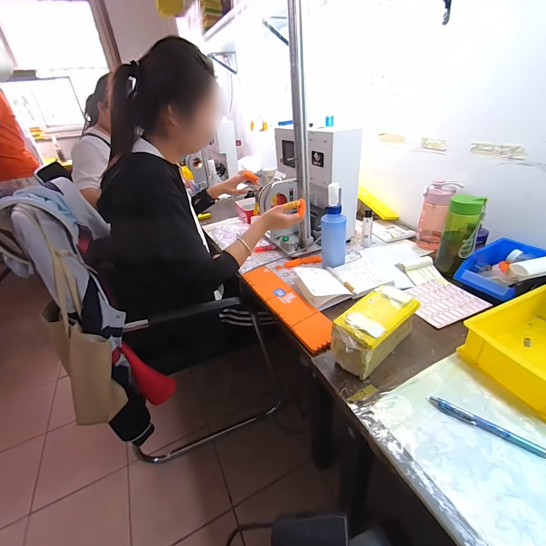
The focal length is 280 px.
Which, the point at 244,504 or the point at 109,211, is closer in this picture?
the point at 109,211

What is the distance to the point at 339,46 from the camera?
0.91 meters

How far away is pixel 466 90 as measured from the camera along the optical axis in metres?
0.71

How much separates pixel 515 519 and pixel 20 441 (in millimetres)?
1567

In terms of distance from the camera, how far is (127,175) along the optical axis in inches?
26.08

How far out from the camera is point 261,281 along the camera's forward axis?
754 mm

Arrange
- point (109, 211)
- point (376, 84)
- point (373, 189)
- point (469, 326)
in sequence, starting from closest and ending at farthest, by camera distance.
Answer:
point (469, 326), point (109, 211), point (376, 84), point (373, 189)

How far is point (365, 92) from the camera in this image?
0.93 meters

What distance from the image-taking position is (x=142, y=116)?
687 millimetres

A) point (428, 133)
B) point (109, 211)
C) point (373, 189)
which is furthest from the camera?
point (373, 189)

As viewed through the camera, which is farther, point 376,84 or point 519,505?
point 376,84

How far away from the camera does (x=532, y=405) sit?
40.0cm

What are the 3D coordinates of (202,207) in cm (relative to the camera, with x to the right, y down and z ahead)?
(-26.8, -25.0, 106.2)

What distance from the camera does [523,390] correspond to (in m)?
0.41

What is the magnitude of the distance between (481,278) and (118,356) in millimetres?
856

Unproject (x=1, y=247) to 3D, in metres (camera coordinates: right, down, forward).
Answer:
(-0.633, -0.058, 0.651)

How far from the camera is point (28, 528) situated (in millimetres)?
876

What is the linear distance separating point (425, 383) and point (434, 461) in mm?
124

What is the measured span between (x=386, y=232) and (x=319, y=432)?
0.66m

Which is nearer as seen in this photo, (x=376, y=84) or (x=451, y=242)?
(x=451, y=242)

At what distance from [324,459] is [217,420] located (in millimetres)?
475

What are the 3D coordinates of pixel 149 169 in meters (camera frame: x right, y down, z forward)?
(-0.292, -0.245, 0.660)

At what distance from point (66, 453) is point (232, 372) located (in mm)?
667
